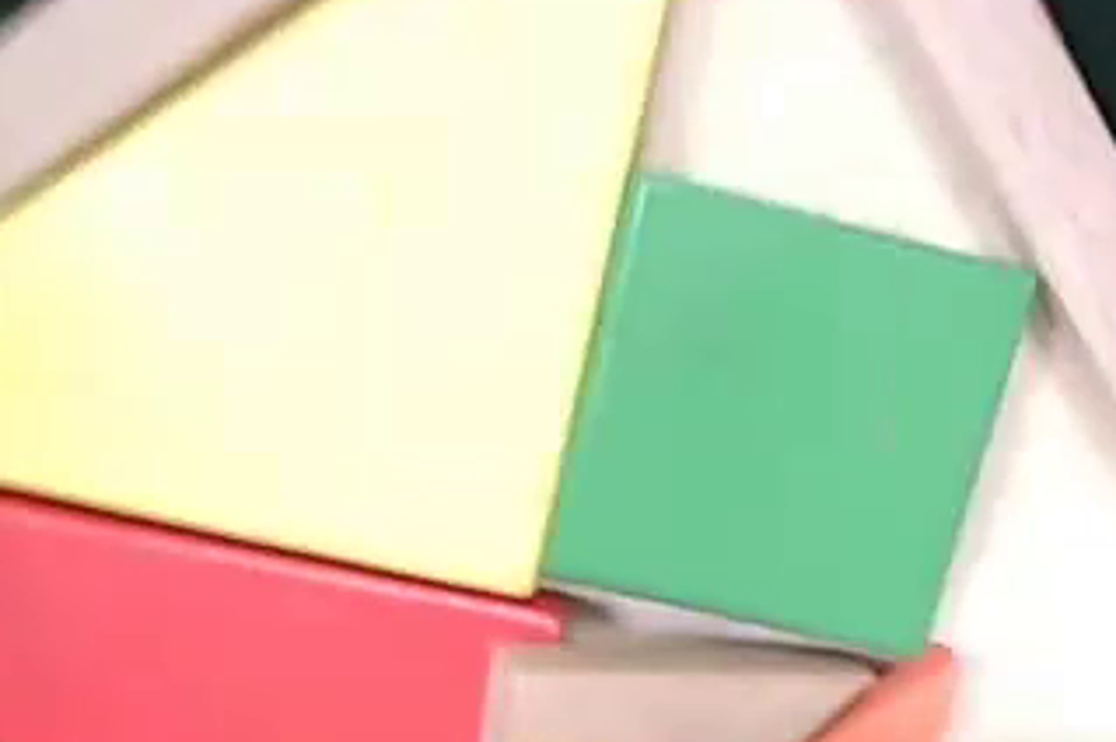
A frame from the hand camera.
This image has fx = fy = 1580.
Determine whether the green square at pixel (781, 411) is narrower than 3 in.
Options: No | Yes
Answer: Yes
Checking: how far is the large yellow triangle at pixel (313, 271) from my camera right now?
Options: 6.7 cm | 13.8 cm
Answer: 13.8 cm
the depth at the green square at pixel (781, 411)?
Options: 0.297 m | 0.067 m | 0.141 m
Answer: 0.141 m
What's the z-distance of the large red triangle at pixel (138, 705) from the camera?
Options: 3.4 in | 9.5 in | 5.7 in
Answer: 5.7 in
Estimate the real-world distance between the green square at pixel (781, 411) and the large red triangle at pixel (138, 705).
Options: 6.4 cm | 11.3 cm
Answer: 6.4 cm
